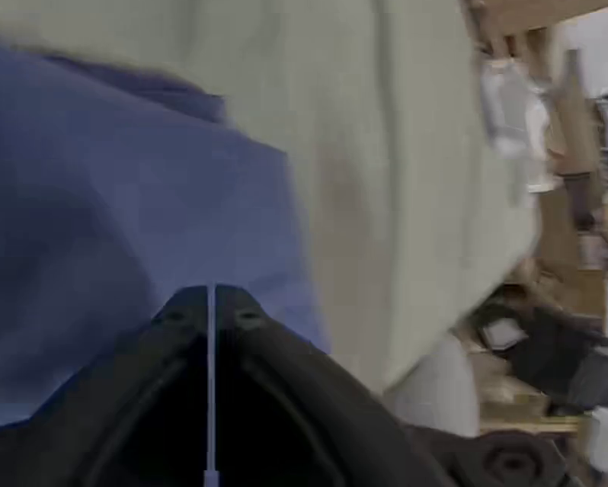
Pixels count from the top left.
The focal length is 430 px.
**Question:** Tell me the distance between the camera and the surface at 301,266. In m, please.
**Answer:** About 0.266 m from the camera.

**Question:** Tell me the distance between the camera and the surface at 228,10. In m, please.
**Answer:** About 0.219 m from the camera.

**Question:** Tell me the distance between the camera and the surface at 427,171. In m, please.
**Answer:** About 0.434 m from the camera.

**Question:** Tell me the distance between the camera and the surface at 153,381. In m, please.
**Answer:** About 0.074 m from the camera.

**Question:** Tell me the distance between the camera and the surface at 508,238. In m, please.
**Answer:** About 0.754 m from the camera.

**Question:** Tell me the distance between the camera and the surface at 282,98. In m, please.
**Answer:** About 0.255 m from the camera.

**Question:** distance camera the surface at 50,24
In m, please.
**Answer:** Close to 0.139 m.

